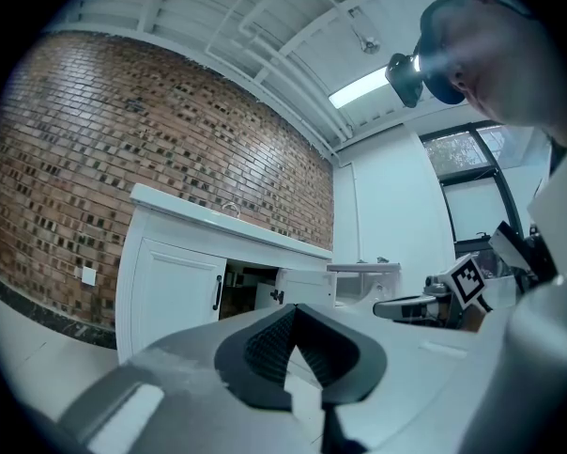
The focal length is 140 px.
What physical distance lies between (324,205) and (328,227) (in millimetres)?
289

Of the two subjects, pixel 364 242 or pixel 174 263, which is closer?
pixel 174 263

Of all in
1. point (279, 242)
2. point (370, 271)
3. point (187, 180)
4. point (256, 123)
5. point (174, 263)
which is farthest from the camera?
point (256, 123)

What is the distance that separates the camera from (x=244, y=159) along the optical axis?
3.791 feet

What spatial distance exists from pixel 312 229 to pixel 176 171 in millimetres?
1349

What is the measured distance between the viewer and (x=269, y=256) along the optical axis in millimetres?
628

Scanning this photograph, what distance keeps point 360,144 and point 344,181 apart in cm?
70.9

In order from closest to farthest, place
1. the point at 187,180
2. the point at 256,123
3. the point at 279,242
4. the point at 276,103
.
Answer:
1. the point at 279,242
2. the point at 187,180
3. the point at 256,123
4. the point at 276,103

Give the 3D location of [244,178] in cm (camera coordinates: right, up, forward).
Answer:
(-32.5, 40.6, 113.0)

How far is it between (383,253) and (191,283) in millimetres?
1640

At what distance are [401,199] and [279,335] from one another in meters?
1.83

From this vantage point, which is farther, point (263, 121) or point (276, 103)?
point (276, 103)

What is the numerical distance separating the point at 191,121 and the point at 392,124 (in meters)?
2.43

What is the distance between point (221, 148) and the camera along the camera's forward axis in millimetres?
1028

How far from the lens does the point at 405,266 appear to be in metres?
1.10

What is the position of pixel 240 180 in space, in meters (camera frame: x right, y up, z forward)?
(-0.347, 0.374, 1.103)

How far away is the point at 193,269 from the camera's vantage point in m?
0.42

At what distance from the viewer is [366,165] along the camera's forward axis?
1.73 meters

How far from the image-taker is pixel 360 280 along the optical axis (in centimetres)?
134.2

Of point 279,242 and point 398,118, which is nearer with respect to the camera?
point 279,242

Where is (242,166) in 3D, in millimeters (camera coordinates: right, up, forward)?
(-347, 509, 1132)

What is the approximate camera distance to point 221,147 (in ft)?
3.37

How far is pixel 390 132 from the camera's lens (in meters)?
1.53
